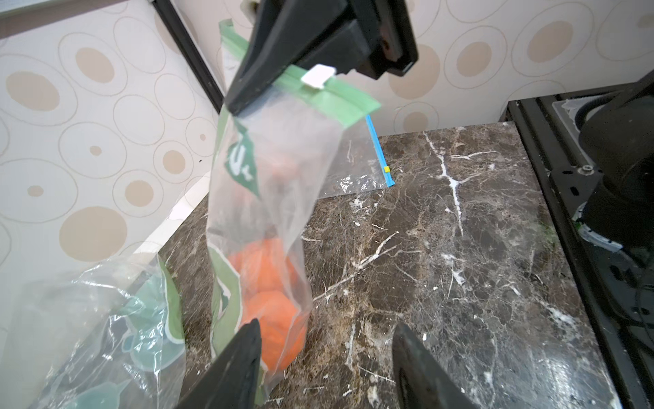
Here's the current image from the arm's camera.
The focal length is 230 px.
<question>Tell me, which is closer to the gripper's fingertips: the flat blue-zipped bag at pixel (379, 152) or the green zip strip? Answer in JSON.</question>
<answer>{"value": "green zip strip"}</answer>
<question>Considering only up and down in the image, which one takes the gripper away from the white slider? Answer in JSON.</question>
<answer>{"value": "down"}</answer>
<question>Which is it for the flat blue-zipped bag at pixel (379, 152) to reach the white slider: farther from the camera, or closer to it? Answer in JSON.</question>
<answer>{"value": "closer"}</answer>
